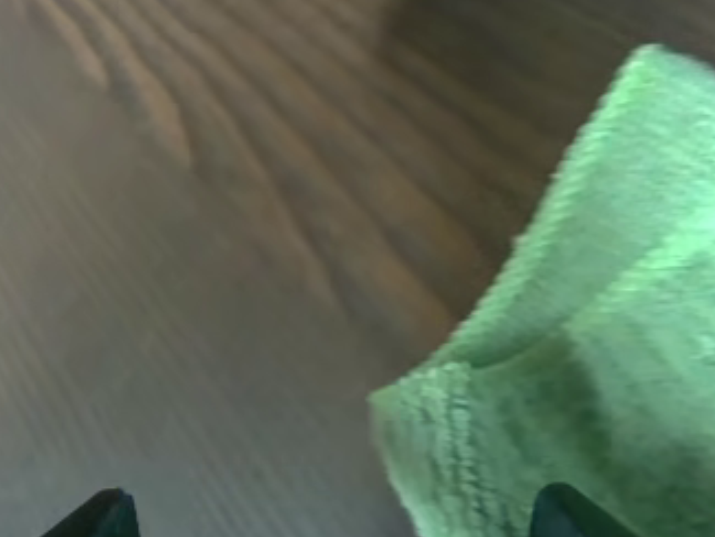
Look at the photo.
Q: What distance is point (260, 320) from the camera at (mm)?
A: Depth: 191 mm.
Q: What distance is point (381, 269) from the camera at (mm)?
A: Depth: 184 mm.
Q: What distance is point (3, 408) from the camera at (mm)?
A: Depth: 212 mm.
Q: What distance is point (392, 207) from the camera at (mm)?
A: Depth: 190 mm.
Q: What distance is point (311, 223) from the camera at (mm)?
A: Depth: 198 mm.
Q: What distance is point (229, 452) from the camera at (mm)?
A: Depth: 178 mm.
